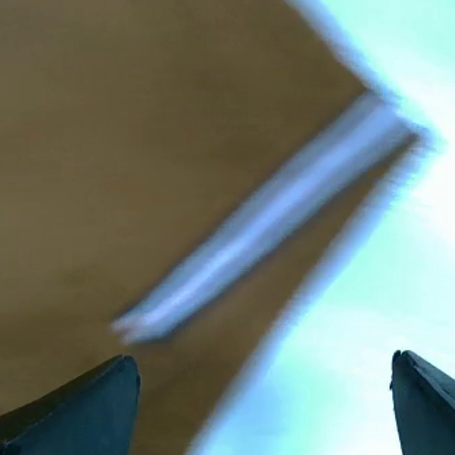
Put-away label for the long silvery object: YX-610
Prompt: In the left-right direction, how far is the spot at (22,142) from the fingers? Answer in cm.
Response: 9.5cm to the left.

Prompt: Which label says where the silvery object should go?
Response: YX-610

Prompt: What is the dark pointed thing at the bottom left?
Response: A gripper finger

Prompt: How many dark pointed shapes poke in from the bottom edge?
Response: Two

Prompt: How much more must the gripper move forward for its fingers to be level with the spot at (22,142)? Answer in cm.
Response: 9.8cm.

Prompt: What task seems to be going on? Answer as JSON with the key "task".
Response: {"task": "reaching towards a long silvery object on a brown surface"}

